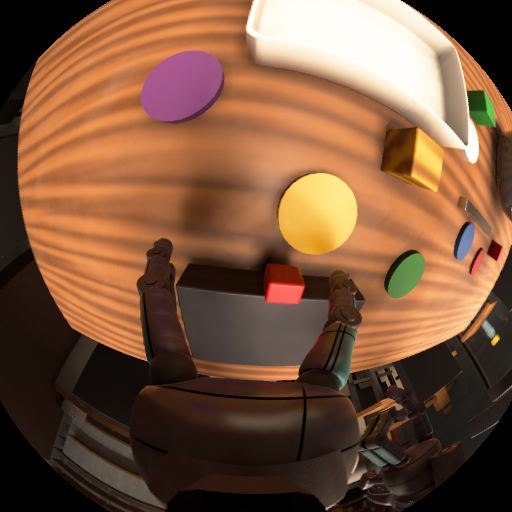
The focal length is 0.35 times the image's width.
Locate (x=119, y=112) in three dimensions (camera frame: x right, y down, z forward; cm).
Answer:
(-10.2, -10.7, 7.2)

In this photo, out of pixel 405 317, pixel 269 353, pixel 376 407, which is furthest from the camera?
pixel 376 407

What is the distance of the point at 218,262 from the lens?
0.133 m

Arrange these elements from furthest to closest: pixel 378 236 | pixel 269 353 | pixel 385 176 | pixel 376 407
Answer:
pixel 376 407
pixel 269 353
pixel 378 236
pixel 385 176

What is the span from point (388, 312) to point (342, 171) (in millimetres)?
180

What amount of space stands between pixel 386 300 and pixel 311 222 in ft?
0.465

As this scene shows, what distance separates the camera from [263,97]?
7.8 cm

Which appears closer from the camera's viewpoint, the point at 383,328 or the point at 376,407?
the point at 383,328

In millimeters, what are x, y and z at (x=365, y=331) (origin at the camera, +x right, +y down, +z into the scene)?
(141, 98, 184)

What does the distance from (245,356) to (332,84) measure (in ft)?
0.752

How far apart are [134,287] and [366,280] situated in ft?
0.743

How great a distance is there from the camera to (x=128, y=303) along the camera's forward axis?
0.522 feet

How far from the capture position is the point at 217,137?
0.091 meters

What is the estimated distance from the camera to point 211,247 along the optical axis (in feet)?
0.417

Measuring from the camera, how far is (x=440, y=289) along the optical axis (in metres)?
0.159

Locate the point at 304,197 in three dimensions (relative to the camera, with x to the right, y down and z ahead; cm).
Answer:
(3.0, -3.6, 10.2)

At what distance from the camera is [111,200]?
0.346 feet

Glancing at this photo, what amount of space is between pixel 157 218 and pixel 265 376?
0.262m

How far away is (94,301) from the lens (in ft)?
0.535

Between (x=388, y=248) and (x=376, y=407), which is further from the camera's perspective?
(x=376, y=407)

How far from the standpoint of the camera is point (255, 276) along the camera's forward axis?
12.8 cm

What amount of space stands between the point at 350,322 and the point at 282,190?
0.086 m

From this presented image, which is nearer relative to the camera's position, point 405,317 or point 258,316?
point 258,316
